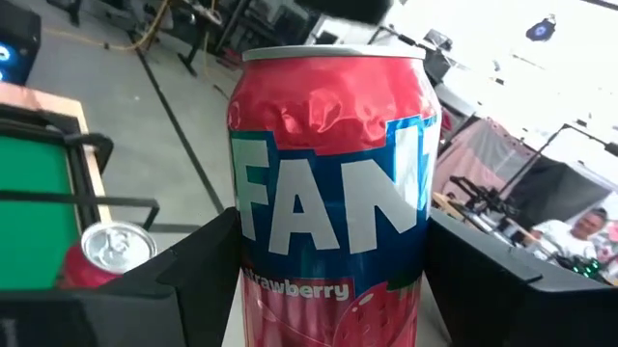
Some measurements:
Q1. the dented strawberry Fanta can less than 8.6 centimeters from the end effector fingertips
A1. yes

